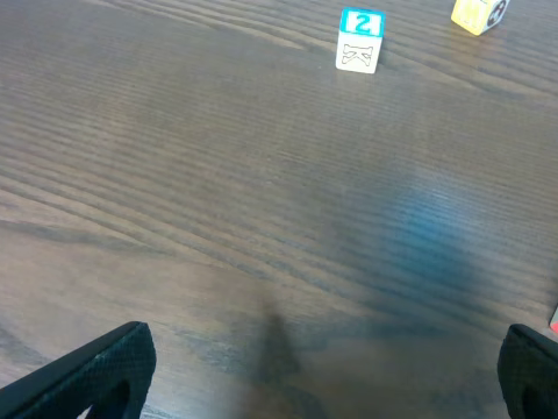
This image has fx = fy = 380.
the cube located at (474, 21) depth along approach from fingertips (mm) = 268
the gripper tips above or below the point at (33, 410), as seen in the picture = above
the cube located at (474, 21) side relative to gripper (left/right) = right
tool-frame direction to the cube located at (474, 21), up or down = up
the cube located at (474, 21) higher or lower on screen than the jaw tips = higher
